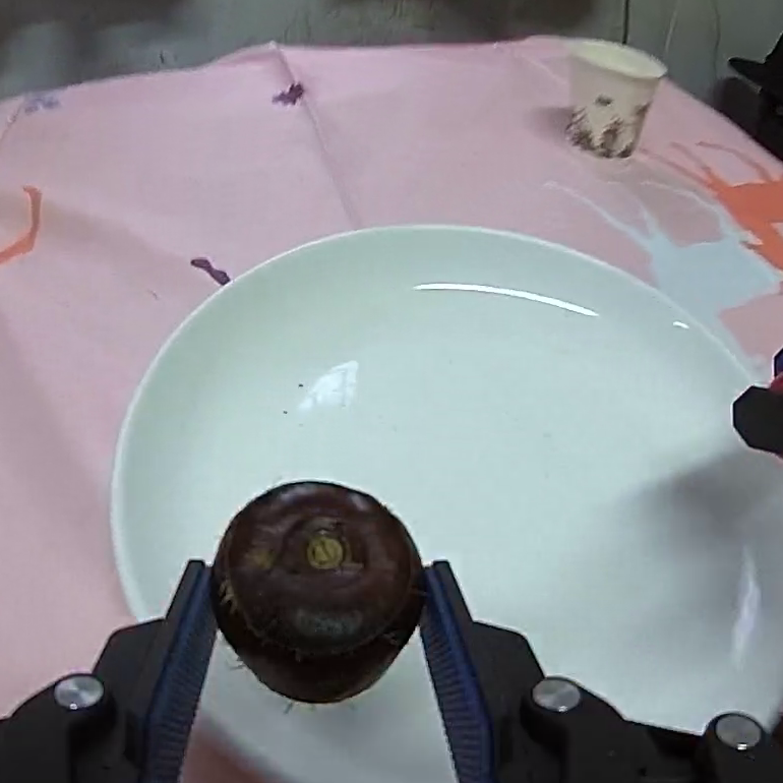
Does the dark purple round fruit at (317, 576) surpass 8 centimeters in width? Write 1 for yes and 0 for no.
0
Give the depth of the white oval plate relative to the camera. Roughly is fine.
25 centimeters
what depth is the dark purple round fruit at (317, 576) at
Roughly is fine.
11 centimeters
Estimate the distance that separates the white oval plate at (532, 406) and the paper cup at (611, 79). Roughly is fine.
26 centimeters
